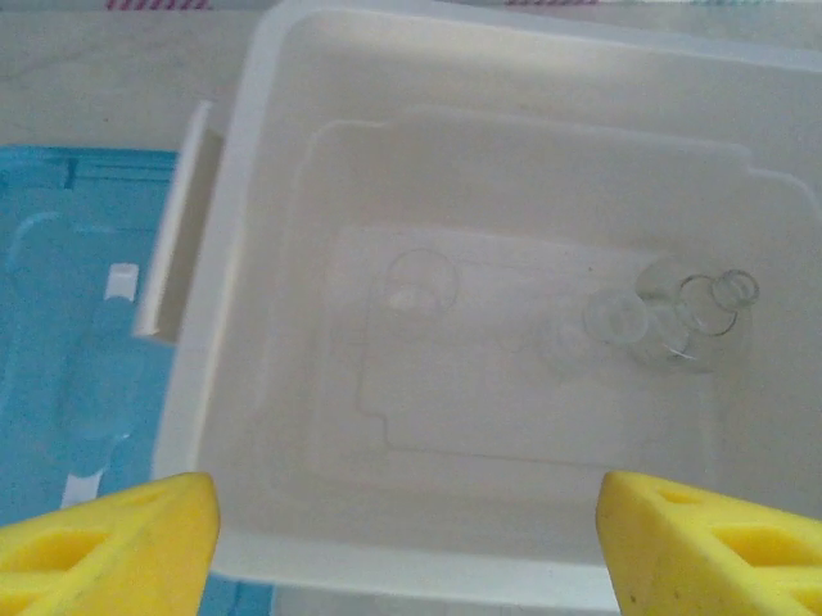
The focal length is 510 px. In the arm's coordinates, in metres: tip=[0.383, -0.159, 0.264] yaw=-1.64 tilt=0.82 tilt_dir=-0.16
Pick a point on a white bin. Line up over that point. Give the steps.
White bin: pixel (243, 256)
Where the gripper would land: (369, 499)
Error right in the picture ≈ -0.053 m
Error up in the picture ≈ 0.086 m
Picture right, in the arm's axes = (cos(yaw), sin(yaw)) = (cos(-1.64), sin(-1.64)) = (-0.069, -0.998)
Picture up, in the arm's axes = (-sin(yaw), cos(yaw)) = (0.998, -0.069)
Move = error right × picture right + error up × picture up = -0.053 × (-0.069, -0.998) + 0.086 × (0.998, -0.069) = (0.089, 0.047) m
Target = tip + move = (0.383, -0.159) + (0.089, 0.047) = (0.472, -0.112) m
Length of the move = √(0.089² + 0.047²) = 0.101 m
Lined up already (within 0.02 m)? 0.101 ≥ 0.02, so no
